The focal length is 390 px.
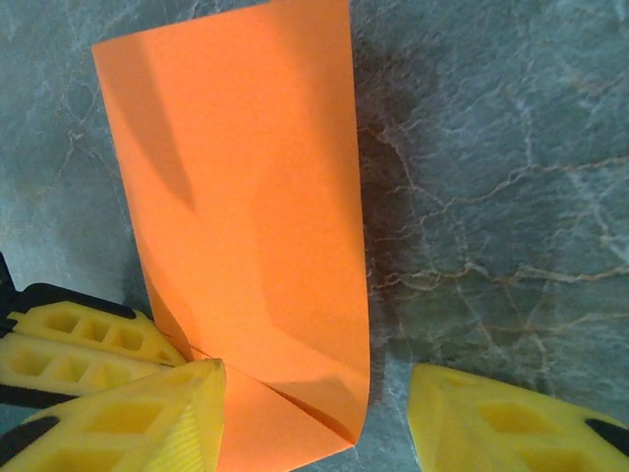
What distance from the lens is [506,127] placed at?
70mm

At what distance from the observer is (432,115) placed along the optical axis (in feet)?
0.254

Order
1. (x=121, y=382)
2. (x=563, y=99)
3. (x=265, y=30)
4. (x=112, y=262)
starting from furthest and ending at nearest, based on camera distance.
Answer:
(x=112, y=262) → (x=121, y=382) → (x=265, y=30) → (x=563, y=99)

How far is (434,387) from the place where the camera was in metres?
0.076

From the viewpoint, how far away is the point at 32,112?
186 mm

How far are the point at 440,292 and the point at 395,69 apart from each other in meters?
0.049

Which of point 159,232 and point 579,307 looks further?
point 159,232

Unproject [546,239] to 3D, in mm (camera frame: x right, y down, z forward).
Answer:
(42, 1, 70)

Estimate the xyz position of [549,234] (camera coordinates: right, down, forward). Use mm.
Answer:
(42, 0, 70)

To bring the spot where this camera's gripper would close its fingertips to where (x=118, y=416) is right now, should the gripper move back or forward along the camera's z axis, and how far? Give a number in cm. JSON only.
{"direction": "back", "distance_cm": 2.2}

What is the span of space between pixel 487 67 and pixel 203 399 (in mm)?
84

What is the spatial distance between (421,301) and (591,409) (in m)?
0.037

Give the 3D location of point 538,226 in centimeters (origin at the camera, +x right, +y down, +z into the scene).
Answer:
(4.1, -0.1, 7.1)

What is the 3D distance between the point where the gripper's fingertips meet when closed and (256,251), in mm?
37

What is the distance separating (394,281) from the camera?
90 mm

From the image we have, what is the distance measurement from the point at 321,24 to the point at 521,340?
0.254 ft

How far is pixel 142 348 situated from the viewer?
13.9 cm

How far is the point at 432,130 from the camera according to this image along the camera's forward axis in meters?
0.078

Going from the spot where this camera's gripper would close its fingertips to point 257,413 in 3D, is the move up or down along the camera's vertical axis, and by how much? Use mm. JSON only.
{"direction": "down", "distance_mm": 23}

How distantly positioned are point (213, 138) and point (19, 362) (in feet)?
0.300

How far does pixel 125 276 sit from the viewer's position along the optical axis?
0.542ft

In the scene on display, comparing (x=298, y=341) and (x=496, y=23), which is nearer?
(x=496, y=23)

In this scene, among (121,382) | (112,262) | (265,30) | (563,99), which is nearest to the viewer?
(563,99)

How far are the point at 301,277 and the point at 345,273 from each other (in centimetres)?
1.3

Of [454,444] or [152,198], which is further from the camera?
[152,198]

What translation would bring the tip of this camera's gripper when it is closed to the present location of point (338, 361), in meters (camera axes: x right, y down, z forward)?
(0.005, -0.001, 0.008)

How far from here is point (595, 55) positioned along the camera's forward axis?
0.200 ft
